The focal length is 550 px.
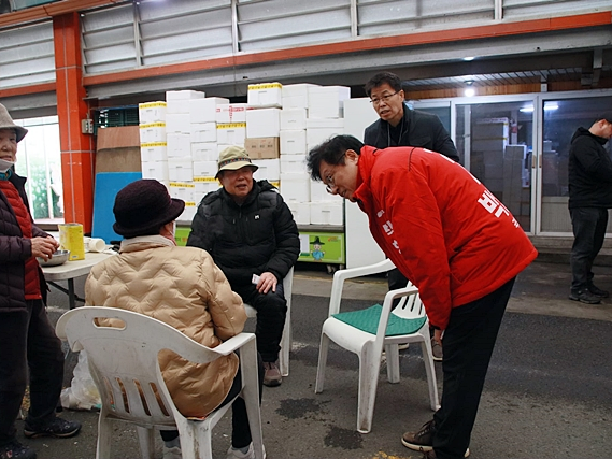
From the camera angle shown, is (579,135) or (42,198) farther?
(42,198)

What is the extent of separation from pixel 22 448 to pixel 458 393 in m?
1.96

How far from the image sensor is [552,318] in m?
4.65

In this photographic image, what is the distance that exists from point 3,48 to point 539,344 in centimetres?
1025

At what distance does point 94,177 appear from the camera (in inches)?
367

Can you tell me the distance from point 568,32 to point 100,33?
6.98 meters

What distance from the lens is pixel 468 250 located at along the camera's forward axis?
204 centimetres

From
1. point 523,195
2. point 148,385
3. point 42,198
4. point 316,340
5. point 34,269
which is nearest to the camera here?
point 148,385

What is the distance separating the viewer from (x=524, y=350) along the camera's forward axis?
12.9 feet

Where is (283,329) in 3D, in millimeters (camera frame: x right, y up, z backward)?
(-142, -627, -3441)

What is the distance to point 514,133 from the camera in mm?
7906

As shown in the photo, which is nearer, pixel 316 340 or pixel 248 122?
pixel 316 340

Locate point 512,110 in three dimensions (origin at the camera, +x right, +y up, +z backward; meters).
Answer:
(2.92, 1.69, -7.85)

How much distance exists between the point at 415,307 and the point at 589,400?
108 centimetres

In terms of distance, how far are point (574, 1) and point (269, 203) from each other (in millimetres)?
4479

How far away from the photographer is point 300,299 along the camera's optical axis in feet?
18.2

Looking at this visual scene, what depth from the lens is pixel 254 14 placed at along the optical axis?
7605mm

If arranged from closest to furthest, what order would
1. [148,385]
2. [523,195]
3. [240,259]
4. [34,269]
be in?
1. [148,385]
2. [34,269]
3. [240,259]
4. [523,195]

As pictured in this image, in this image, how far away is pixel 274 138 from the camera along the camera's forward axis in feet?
20.9

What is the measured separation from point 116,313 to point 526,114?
732cm

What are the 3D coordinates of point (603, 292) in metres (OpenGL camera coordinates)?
(2.80, -0.60, -5.24)

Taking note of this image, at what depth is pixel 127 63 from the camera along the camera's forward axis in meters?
8.80

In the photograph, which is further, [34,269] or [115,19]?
[115,19]
